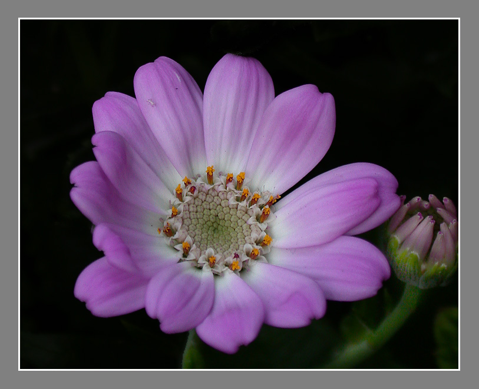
<question>Determine whether the flower disc florets @ (220, 222) is positioned at a distance of less than 20 cm from the camera. Reply YES or NO.</question>
<answer>YES</answer>
<question>If you measured from the camera, would the spot at (218, 322) or the daisy-like flower @ (224, 205) be closer?</question>
<answer>The spot at (218, 322)</answer>
<question>the depth at the flower petal @ (354, 174)? Use cm.</question>
<answer>12.6 cm</answer>
<question>Find the distance between the daisy-like flower @ (224, 205) and the flower disc florets @ (220, 222). Use cm.</question>
<answer>0.3 cm</answer>
